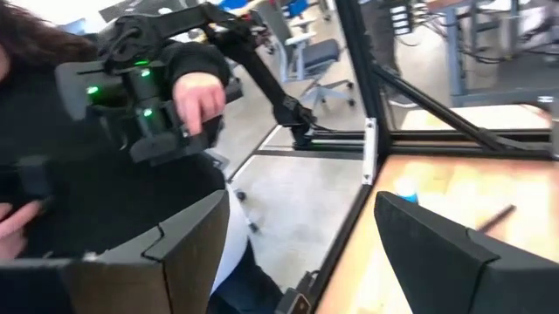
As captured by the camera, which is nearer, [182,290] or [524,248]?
[182,290]

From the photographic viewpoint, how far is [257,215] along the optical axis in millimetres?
1989

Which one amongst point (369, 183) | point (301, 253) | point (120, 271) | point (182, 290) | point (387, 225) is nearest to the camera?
point (120, 271)

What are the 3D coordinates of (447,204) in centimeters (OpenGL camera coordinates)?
(31.3, -9.2, -52.1)

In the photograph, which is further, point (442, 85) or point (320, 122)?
point (320, 122)

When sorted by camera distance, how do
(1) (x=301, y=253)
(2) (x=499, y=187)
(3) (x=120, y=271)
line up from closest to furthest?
1. (3) (x=120, y=271)
2. (2) (x=499, y=187)
3. (1) (x=301, y=253)

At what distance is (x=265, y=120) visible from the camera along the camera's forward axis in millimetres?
3206

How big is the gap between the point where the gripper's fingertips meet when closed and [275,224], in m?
1.792

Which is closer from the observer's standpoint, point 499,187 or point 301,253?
point 499,187

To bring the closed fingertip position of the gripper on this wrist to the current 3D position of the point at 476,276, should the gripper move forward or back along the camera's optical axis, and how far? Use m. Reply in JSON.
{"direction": "back", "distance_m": 0.050}

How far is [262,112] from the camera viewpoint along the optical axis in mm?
3423

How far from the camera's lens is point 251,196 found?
2.189m

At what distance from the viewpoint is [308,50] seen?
2.671 metres

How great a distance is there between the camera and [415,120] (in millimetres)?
750

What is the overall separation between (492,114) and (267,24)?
212.2 centimetres

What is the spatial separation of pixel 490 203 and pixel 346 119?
208.4cm

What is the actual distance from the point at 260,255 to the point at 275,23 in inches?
76.30

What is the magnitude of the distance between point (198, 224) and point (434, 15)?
194.4 cm

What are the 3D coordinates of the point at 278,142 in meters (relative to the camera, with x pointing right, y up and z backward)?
(0.000, 0.117, -2.710)

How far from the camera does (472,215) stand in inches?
19.07

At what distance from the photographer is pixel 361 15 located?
529 mm

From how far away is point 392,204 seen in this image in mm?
92

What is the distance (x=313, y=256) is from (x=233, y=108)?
2812mm

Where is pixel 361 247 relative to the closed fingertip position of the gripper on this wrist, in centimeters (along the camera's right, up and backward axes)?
(14.4, -15.4, -41.7)

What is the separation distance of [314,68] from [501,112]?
6.698ft

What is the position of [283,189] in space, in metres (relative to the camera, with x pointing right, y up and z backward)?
(0.038, -0.257, -2.104)

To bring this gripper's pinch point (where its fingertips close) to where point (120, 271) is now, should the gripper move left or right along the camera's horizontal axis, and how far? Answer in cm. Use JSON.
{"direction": "left", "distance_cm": 3.6}
